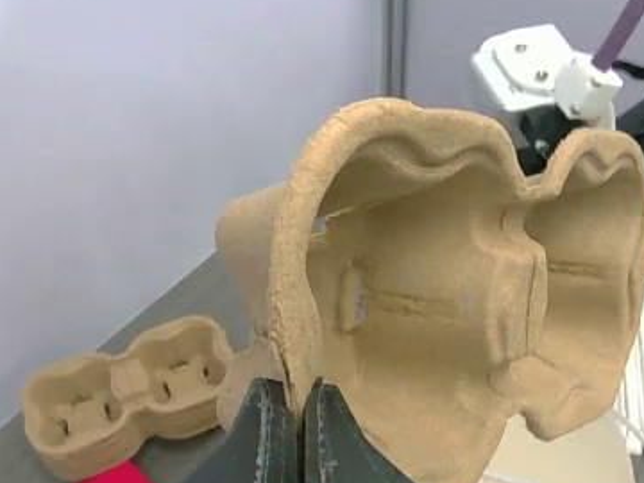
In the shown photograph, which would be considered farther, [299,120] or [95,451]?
[299,120]

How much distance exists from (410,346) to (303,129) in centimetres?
81.9

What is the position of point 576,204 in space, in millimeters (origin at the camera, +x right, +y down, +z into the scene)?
(94, -13, 263)

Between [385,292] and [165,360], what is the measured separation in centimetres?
58.1

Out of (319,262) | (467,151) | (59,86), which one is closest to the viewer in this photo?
(467,151)

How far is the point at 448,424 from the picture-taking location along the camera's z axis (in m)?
0.20

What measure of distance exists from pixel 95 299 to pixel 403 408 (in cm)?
68.1

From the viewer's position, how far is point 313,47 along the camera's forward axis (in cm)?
93.9

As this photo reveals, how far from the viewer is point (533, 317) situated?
0.688ft

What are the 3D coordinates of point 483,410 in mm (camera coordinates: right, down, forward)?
(47, 49, 200)

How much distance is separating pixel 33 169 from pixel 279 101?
1.172ft

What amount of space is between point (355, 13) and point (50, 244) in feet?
1.69

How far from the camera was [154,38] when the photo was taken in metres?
0.73

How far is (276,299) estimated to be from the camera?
124 mm

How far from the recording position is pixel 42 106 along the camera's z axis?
0.66 meters

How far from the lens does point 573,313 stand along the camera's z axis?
277mm

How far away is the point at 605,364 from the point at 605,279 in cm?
3.3

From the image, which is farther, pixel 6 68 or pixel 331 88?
pixel 331 88

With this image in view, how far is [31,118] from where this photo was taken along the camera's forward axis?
0.66 m

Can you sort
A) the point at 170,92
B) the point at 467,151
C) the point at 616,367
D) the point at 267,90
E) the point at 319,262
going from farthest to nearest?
the point at 267,90 → the point at 170,92 → the point at 616,367 → the point at 319,262 → the point at 467,151

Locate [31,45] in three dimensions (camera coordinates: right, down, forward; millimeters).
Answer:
(-255, -171, 627)

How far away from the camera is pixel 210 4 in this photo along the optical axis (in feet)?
2.53

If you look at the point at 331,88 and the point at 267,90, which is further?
the point at 331,88
